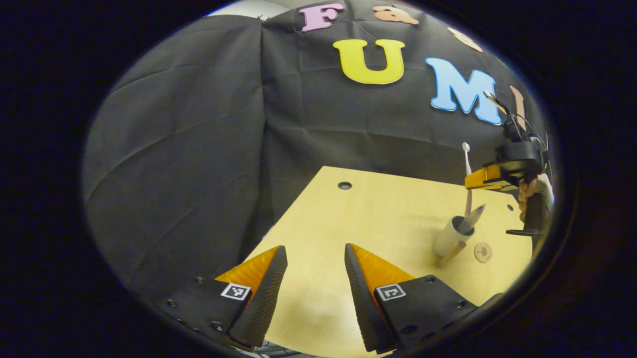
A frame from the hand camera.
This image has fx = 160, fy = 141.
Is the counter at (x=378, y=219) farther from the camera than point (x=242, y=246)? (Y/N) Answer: N
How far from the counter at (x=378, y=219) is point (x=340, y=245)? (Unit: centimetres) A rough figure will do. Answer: about 16 cm
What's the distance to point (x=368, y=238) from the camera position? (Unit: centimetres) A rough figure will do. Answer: about 38 cm
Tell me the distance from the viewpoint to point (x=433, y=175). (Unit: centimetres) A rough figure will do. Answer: about 64 cm
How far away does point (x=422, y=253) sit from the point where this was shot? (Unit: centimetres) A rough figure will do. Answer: about 31 cm
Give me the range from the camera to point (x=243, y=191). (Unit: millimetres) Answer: about 803 mm
